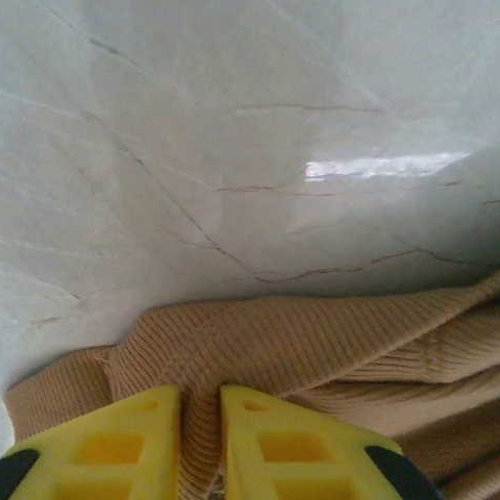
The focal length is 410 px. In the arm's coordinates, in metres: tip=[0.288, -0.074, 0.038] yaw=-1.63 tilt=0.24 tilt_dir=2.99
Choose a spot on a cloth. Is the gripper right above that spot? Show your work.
Cloth: at (430, 370)
Going straight down, the gripper lands at: (200, 406)
Offset right in the image ~ 0.048 m
Offset up in the image ~ 0.013 m
Image right, in the arm's axes = (cos(yaw), sin(yaw)) = (cos(-1.63), sin(-1.63)) = (-0.059, -0.998)
Image up, in the arm's axes = (-sin(yaw), cos(yaw)) = (0.998, -0.059)
Move = offset right * image right + offset up * image up = 0.048 * (-0.059, -0.998) + 0.013 * (0.998, -0.059) = (0.010, -0.049) m
Target = tip + move = (0.288, -0.074) + (0.010, -0.049) = (0.298, -0.123) m
Distance to move = sqrt(0.010**2 + (-0.049)**2) = 0.050 m
Lined up (within 0.02 m)? 0.050 >= 0.02, so no
